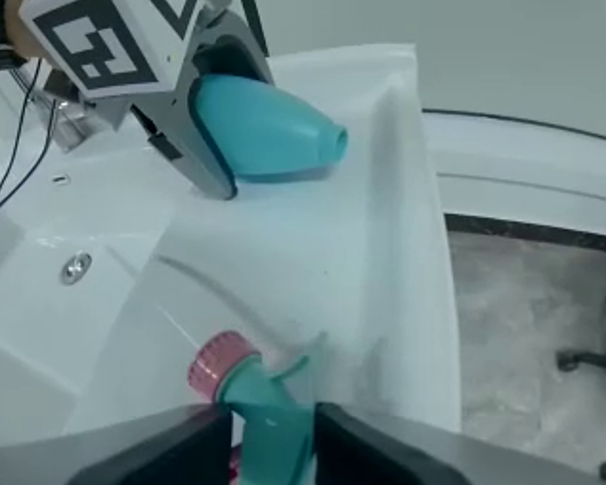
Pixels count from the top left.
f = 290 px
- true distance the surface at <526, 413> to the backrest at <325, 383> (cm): Not in view
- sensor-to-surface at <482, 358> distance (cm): 75.2
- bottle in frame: Y
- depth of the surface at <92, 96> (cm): 12.6
